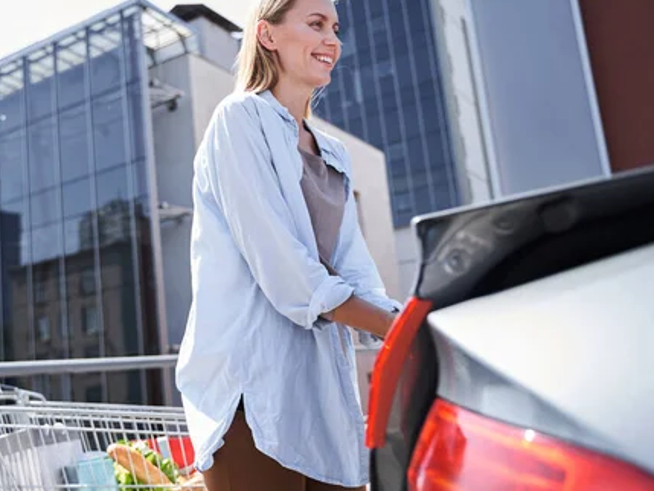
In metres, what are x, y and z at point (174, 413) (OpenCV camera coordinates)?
(-0.45, 0.50, 2.14)

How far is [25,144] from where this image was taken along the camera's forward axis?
21.2 meters

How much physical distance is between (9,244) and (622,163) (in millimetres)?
18597

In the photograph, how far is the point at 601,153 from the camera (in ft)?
27.6

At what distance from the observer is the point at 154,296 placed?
1888 cm

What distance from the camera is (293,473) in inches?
50.2

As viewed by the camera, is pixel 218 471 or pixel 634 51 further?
pixel 634 51

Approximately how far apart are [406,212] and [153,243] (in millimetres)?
22842

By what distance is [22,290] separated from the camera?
2136 centimetres

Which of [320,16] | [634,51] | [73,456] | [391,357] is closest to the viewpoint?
[391,357]

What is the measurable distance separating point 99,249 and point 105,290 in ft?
3.68

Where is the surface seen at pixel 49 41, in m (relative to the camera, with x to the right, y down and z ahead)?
(-7.89, -5.80, 20.31)

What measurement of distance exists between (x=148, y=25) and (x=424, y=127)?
71.2 feet

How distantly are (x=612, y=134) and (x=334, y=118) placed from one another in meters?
34.9

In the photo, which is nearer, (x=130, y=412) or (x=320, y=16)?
(x=320, y=16)

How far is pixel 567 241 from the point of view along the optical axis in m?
0.70

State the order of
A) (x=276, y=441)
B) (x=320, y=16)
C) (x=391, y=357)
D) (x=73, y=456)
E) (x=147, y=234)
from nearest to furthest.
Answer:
(x=391, y=357) → (x=276, y=441) → (x=320, y=16) → (x=73, y=456) → (x=147, y=234)

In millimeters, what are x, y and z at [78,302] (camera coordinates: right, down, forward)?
(-6888, 1587, 19890)

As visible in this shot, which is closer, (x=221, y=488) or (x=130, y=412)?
(x=221, y=488)

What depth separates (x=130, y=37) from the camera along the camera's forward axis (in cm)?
1938

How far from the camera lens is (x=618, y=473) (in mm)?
525

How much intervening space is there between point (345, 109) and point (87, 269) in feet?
82.0

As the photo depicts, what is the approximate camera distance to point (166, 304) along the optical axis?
756 inches
